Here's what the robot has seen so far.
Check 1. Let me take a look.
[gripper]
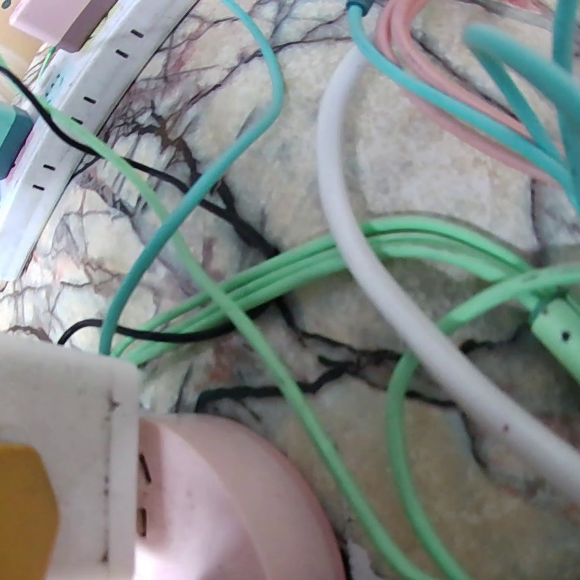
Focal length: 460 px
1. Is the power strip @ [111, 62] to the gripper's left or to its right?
left
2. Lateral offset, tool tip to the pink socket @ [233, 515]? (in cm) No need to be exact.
left: 1
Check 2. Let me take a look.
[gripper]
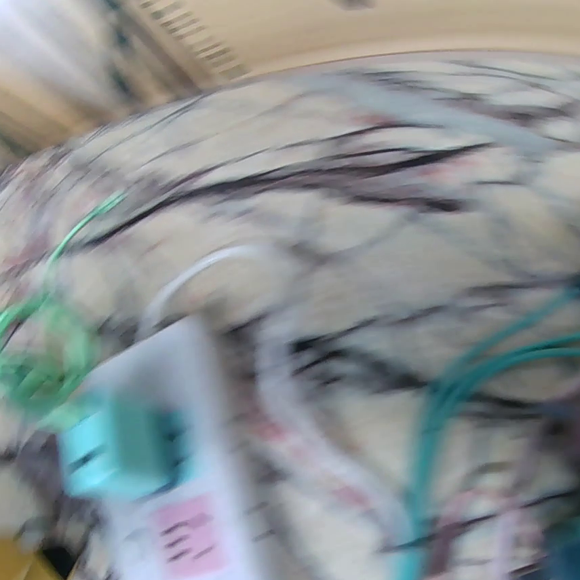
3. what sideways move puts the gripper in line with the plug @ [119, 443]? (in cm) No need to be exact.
left: 6
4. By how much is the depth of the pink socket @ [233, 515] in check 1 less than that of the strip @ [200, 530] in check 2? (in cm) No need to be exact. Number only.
9
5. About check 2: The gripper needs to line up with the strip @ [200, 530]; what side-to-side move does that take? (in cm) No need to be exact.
left: 3
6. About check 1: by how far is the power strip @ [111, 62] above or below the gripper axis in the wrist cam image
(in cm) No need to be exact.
up: 13
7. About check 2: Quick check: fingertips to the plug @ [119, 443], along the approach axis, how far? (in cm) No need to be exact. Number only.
8
